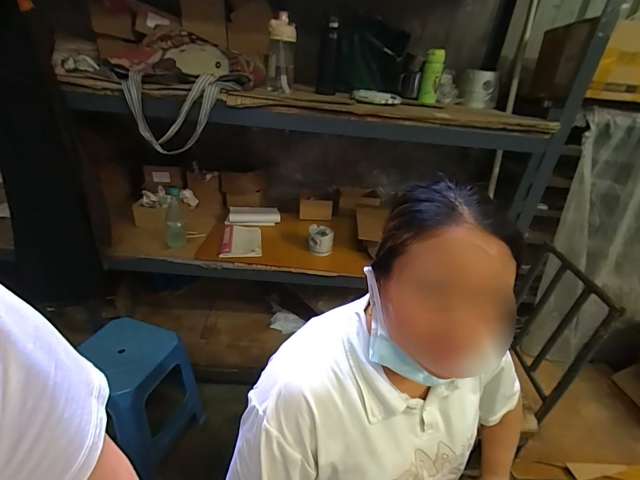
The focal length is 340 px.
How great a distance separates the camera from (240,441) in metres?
0.486

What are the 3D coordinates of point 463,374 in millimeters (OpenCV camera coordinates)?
(163, 153, 387)

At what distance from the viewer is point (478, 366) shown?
380mm

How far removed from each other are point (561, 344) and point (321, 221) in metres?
1.173

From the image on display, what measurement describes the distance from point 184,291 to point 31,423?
1.485m

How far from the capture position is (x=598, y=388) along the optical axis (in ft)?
4.694

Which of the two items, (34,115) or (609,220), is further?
(609,220)

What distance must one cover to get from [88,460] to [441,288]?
13.07 inches

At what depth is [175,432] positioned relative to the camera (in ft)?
3.862

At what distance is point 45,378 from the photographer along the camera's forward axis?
209 millimetres

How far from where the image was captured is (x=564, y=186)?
4.259 ft

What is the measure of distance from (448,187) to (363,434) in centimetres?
34.0

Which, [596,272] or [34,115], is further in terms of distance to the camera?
[596,272]

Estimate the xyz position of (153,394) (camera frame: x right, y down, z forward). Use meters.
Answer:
(-0.664, 0.615, 1.360)

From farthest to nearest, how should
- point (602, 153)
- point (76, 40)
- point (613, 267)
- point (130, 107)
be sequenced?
point (613, 267), point (602, 153), point (76, 40), point (130, 107)

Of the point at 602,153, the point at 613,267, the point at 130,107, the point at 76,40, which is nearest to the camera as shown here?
the point at 130,107

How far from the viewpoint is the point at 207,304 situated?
1609 millimetres

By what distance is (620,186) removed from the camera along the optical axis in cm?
126.8

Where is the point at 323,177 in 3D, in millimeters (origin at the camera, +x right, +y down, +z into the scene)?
(15, -278, 1516)

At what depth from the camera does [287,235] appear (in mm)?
1328

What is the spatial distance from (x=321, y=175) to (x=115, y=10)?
89.5 cm

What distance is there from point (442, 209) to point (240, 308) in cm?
135.7

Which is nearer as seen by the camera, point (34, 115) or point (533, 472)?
point (34, 115)
